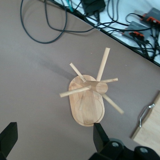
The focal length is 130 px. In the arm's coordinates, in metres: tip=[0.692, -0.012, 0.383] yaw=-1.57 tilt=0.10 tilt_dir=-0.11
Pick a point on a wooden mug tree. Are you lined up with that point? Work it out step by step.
Wooden mug tree: pixel (87, 103)
Where the gripper would land: (60, 97)
Gap right in the image ≈ 0.114 m
Gap up in the image ≈ -0.028 m
Image right, in the arm's axes = (cos(yaw), sin(yaw)) = (cos(-1.57), sin(-1.57)) = (0.001, -1.000)
Image up, in the arm's axes = (-sin(yaw), cos(yaw)) = (1.000, 0.001)
Move = gap right * image right + gap up * image up = 0.114 * (0.001, -1.000) + (-0.028) * (1.000, 0.001) = (-0.028, -0.114) m
Goal = tip + move = (0.692, -0.012) + (-0.028, -0.114) = (0.664, -0.126) m
Distance to move = sqrt((-0.028)^2 + (-0.114)^2) = 0.117 m
Lined up (within 0.02 m)? 0.117 >= 0.02, so no
